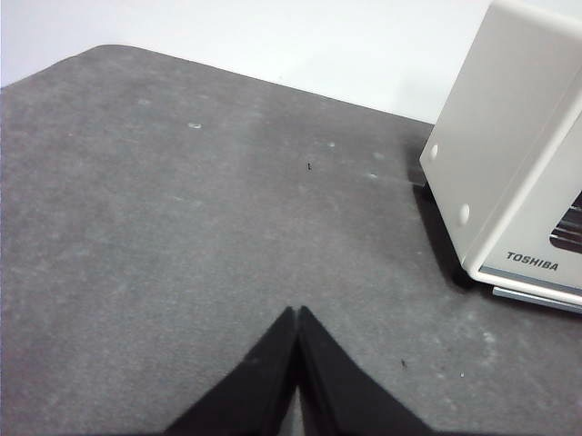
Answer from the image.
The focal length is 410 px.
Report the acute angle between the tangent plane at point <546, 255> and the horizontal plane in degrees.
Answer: 88
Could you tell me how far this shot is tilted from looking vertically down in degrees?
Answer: 57
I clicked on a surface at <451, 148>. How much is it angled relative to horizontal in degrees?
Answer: 90
